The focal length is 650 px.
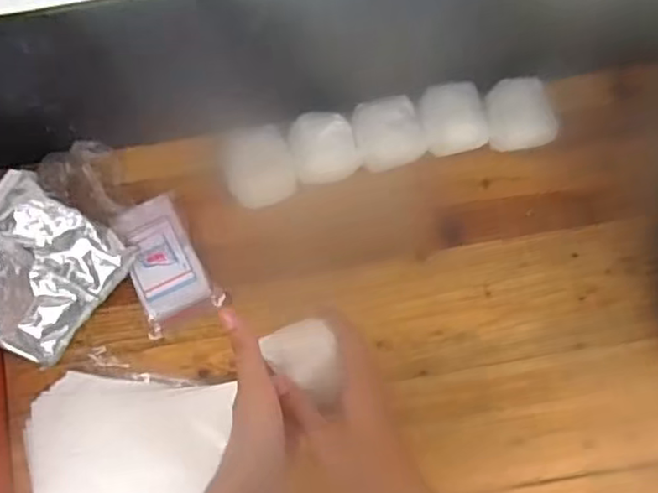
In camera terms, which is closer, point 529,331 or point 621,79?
point 529,331

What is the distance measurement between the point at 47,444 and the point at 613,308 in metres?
0.631

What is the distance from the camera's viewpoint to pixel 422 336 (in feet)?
2.347

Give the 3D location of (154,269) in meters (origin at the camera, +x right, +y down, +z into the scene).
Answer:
(-0.195, 0.028, 0.729)

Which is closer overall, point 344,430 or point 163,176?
point 344,430

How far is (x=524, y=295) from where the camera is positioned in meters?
0.727

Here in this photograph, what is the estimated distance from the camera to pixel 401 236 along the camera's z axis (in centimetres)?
73.7

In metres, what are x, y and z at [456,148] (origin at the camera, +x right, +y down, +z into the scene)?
(0.143, -0.107, 0.744)

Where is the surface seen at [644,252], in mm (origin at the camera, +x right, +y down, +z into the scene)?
(351, 9, 731)

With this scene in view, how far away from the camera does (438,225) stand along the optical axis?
0.735 meters

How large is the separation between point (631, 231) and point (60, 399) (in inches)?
25.86

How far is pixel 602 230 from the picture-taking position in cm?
73.4

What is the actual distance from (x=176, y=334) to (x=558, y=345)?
0.426 m

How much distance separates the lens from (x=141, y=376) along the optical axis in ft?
2.327

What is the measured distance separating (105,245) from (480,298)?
0.417 metres

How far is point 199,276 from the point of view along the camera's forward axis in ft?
2.405

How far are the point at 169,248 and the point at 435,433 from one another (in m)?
0.357

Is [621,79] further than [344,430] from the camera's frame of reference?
Yes

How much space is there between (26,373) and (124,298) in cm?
13.6

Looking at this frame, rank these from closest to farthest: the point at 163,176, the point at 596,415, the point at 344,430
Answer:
the point at 344,430 < the point at 596,415 < the point at 163,176

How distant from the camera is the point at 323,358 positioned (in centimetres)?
49.3

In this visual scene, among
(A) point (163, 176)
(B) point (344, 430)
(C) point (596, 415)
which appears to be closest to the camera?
(B) point (344, 430)

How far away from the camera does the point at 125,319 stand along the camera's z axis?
729mm
